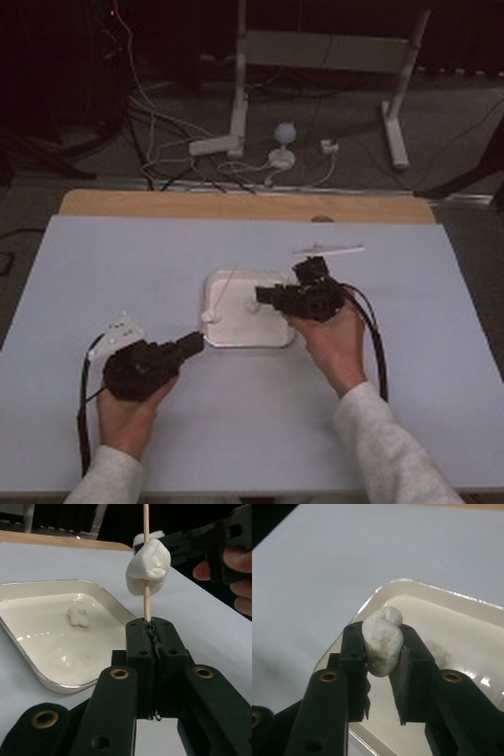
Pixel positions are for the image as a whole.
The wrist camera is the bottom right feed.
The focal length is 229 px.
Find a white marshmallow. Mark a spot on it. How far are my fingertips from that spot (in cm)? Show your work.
Where the fingertips would meet: pixel (372, 643), depth ~ 11.2 cm
White marshmallow: pixel (383, 639), depth ~ 9.0 cm
Forward = object depth - fingertip depth = 9.0 - 11.2 = -2.2 cm
Right of the fingertips ~ 0.3 cm
Down from the fingertips ~ -0.3 cm
Distance = sqrt(forward**2 + right**2 + down**2) = sqrt((-2.2)**2 + 0.3**2 + (-0.3)**2) = 2.2 cm
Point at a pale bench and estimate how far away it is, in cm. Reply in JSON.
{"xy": [290, 572], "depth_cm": 35.3}
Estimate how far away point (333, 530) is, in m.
0.37
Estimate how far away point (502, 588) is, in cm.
21.4
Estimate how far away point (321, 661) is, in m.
0.23
